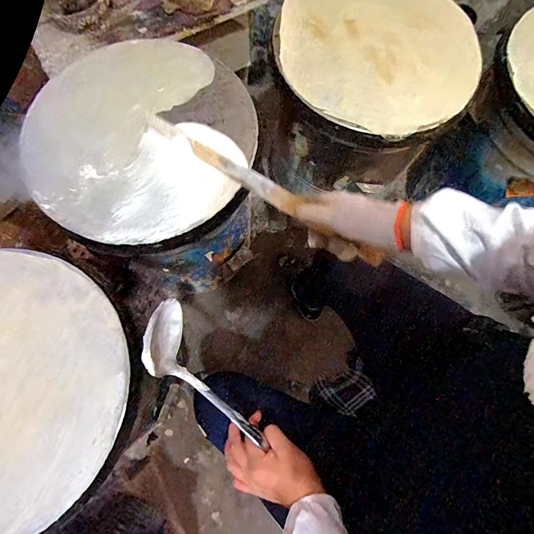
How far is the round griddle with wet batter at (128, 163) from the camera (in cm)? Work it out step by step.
Opposite edges: (18, 145), (256, 145)
True span ~ 39.3 cm
Span in pixels = 256 - 18 = 238 px
Focal length ~ 330 px
Distance = focal length * true span / span in pixels = 330 * 39.3 / 238 = 54.5 cm
